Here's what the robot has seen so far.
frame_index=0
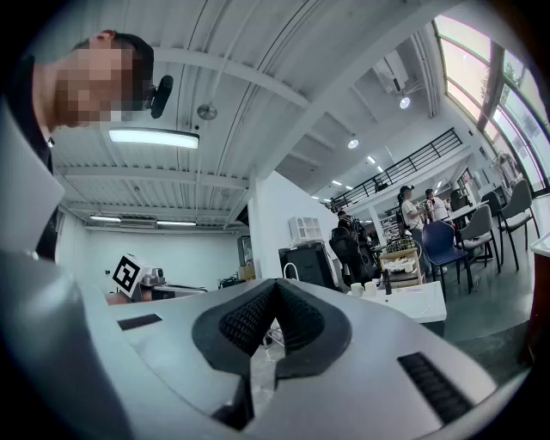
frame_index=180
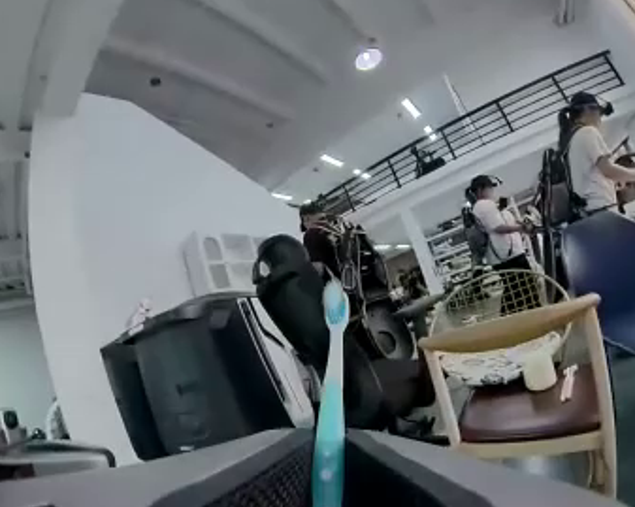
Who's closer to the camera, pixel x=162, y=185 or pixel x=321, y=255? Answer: pixel x=321, y=255
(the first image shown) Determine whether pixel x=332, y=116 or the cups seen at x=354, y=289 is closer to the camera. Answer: the cups seen at x=354, y=289
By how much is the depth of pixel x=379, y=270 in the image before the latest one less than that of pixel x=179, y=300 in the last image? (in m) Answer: 1.15m
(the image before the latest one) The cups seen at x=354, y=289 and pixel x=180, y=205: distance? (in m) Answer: approximately 4.11m
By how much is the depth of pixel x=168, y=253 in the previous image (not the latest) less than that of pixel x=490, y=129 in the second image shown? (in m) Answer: 1.57m
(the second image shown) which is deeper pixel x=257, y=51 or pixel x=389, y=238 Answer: pixel x=389, y=238
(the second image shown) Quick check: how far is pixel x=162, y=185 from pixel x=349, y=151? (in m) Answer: approximately 5.00m
